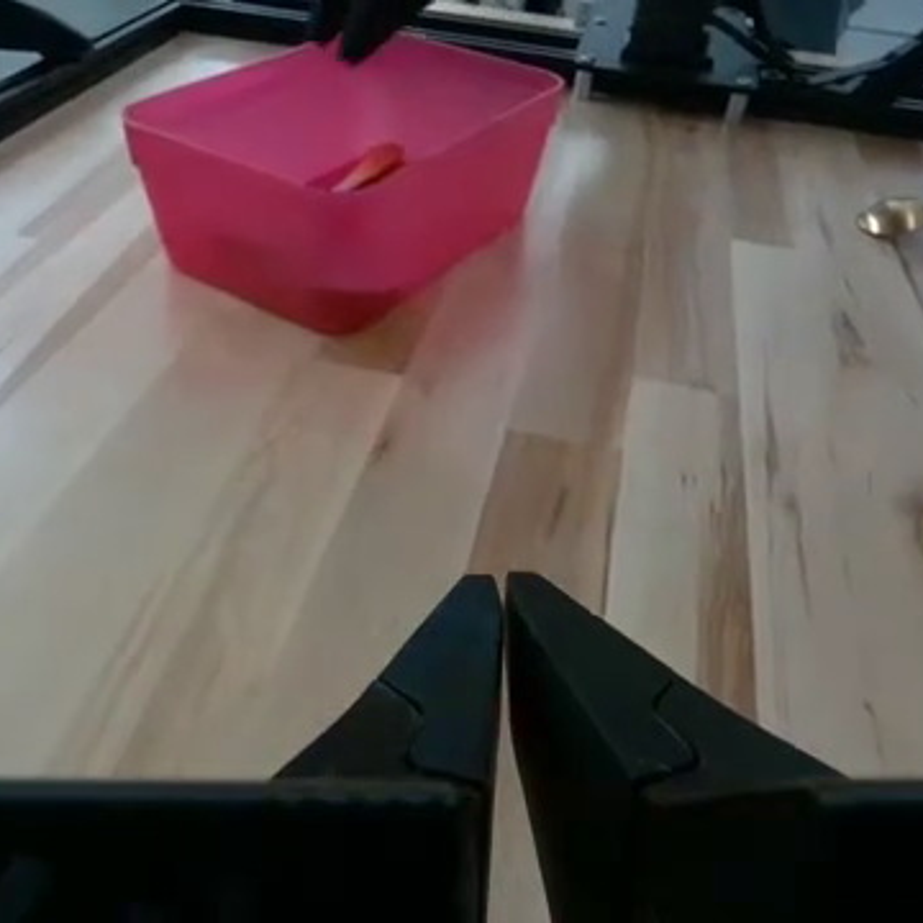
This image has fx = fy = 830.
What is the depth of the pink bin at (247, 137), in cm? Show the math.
Physical size: about 19.0 cm
Edge pixels: (164, 243), (555, 112)
Apparent size = sqrt((555 - 164)^2 + (243 - 112)^2) = 412 px
Distance from the camera = focal length * physical size / apparent size = 830 * 19.0 / 412 = 38.3 cm
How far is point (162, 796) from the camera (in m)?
0.034
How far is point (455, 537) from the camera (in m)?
0.269
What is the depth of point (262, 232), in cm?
32.6
